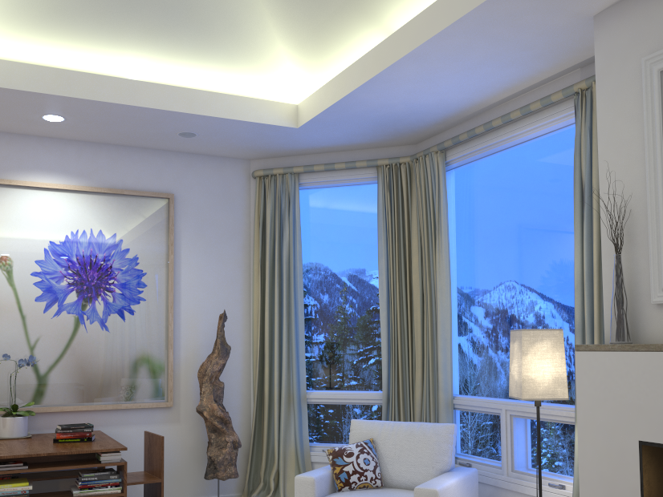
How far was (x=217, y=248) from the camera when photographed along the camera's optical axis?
16.5 ft

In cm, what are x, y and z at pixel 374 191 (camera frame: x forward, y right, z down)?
(503, 30, -39)

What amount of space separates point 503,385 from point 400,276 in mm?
1076

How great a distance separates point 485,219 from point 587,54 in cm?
117

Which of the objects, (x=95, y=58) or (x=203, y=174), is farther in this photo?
(x=203, y=174)

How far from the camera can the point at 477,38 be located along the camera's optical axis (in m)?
3.27

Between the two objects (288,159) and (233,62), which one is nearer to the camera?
(233,62)

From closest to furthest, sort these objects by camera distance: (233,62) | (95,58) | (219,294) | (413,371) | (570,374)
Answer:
(570,374)
(95,58)
(233,62)
(413,371)
(219,294)

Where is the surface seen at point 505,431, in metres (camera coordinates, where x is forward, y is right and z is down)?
(3.94, 0.97, 1.02)

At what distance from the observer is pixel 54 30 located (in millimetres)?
3845

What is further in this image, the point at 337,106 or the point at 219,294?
the point at 219,294

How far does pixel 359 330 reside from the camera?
4.93 m

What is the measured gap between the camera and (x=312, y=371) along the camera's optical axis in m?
4.98

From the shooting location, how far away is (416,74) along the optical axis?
3.67 m

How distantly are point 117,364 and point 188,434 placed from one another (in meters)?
0.68

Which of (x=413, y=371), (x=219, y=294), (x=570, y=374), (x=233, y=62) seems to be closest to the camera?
(x=570, y=374)

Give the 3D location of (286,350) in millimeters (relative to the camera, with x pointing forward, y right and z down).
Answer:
(4900, -310, 711)

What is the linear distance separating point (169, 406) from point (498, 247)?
239 cm

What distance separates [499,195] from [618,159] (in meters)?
1.34

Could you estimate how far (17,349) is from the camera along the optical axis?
4342 millimetres

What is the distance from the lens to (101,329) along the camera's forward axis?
4.59 meters

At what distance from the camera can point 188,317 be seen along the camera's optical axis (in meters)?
4.88

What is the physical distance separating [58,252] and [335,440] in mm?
2226
